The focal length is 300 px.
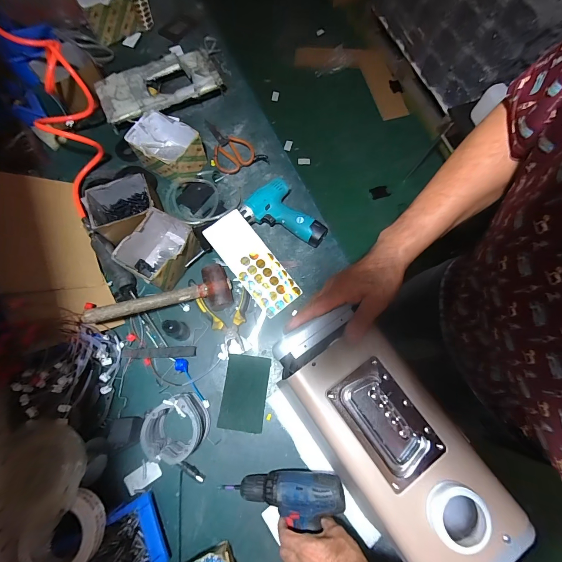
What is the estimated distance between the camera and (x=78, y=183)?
69.8cm

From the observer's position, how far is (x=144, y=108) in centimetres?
74.1

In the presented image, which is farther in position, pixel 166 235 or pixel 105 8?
pixel 105 8

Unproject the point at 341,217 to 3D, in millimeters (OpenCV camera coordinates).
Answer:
(328, -340, 1585)

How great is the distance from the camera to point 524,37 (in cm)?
119.4

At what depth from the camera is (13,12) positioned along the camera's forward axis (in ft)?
2.85

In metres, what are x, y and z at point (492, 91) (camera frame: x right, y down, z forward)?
(0.754, -0.676, 1.048)

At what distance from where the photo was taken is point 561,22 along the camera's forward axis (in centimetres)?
119.2

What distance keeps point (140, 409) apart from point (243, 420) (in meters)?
0.21

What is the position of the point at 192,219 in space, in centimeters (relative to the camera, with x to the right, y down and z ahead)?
(-21.3, -14.9, 71.1)

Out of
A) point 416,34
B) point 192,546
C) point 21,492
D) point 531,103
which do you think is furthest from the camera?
point 416,34

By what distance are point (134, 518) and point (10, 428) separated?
0.906 ft

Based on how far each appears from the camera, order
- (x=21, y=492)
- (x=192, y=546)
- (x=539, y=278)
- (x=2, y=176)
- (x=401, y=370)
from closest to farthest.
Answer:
(x=539, y=278)
(x=401, y=370)
(x=21, y=492)
(x=192, y=546)
(x=2, y=176)

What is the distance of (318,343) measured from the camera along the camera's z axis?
15.19 inches

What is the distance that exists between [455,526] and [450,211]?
1.235ft

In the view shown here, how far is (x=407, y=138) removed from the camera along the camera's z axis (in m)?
1.71

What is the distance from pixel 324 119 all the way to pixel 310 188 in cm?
49.3

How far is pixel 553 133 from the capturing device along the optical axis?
25.1cm

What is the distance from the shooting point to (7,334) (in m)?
0.51

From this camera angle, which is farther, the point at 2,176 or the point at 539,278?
the point at 2,176

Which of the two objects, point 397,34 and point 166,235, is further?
point 397,34

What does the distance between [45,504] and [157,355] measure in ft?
0.88

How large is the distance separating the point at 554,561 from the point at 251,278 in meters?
1.66
